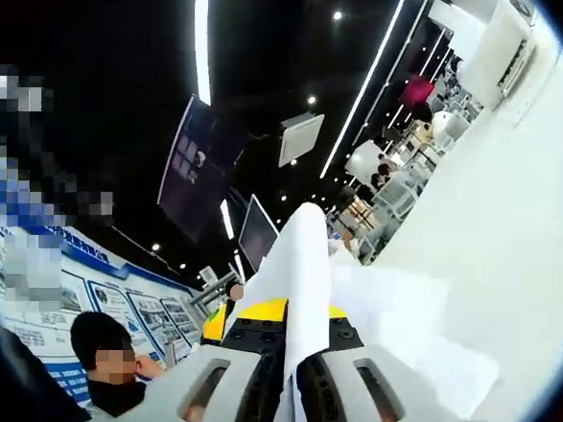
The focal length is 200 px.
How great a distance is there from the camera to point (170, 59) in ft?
4.381

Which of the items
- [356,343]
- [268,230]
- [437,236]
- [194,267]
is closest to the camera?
[356,343]

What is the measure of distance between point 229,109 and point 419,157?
10.043ft

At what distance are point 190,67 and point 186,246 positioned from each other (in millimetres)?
3429

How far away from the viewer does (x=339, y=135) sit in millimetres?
4505

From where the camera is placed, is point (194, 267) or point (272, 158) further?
point (194, 267)

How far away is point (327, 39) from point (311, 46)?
0.333 m

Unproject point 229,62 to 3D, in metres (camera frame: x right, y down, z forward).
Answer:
(-0.601, -1.652, 1.766)

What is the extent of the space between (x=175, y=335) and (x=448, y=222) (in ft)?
10.972

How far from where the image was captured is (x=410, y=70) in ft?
12.317

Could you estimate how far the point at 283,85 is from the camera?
97.98 inches

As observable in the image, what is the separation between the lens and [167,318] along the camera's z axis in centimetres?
247.2

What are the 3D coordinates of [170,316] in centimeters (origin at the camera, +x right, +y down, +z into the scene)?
(-184.7, 172.9, 263.9)

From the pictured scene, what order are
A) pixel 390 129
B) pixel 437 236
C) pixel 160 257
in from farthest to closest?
pixel 160 257, pixel 390 129, pixel 437 236

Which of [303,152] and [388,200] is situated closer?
[388,200]

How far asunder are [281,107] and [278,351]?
10.519 ft

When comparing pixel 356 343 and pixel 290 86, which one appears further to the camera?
pixel 290 86

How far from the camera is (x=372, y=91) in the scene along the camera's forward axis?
381.5 centimetres

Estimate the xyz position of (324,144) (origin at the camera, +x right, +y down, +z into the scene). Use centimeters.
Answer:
(98.5, -153.6, 440.8)

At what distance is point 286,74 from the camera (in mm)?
2344

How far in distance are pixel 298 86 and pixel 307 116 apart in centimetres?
56.4

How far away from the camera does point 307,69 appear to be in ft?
8.048

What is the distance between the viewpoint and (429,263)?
20.6 centimetres
